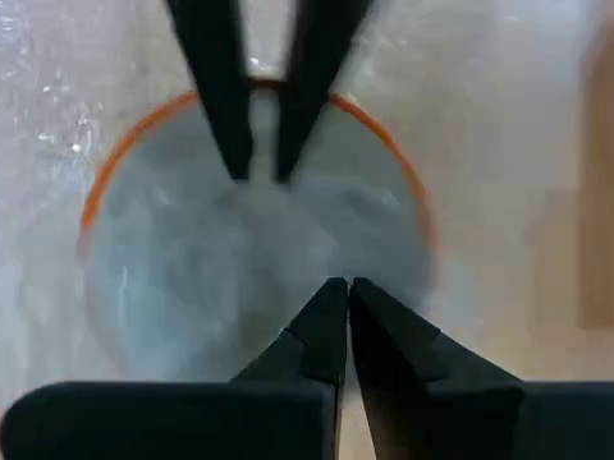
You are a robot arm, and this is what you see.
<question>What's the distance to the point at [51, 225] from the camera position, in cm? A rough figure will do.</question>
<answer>15 cm</answer>
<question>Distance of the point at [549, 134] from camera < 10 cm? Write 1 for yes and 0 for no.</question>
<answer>0</answer>
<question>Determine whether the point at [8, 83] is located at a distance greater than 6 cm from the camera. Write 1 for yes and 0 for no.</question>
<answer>1</answer>
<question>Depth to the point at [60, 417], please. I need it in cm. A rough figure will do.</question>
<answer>4 cm</answer>
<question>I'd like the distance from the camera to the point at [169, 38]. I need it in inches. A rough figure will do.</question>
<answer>6 in</answer>
